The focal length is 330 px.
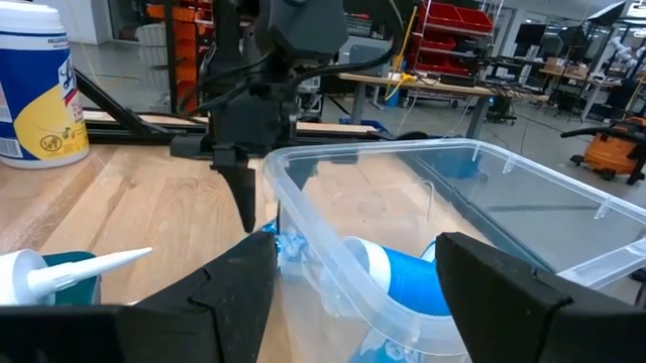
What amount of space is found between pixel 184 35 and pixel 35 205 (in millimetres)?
2354

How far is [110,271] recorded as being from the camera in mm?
318

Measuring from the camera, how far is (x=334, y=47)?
252mm

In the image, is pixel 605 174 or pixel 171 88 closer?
pixel 171 88

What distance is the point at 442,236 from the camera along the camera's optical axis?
100 millimetres

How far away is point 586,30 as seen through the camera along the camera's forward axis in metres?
4.793

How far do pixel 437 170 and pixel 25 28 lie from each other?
517 millimetres

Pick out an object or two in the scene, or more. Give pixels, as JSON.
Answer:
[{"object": "clear bin", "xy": [405, 202]}]

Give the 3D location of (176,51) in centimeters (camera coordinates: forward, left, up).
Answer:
(243.8, 111.4, 98.6)

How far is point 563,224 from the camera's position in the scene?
294 mm

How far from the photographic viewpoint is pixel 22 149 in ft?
1.465

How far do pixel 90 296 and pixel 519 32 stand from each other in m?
5.980

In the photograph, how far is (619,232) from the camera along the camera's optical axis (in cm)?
25.3

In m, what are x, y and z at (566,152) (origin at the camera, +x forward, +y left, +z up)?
(3.649, -2.712, 0.347)

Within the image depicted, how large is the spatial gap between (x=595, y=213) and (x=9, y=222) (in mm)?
582

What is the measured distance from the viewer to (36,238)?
1.133ft

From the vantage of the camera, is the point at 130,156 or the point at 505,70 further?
the point at 505,70

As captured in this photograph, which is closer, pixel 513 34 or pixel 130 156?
pixel 130 156
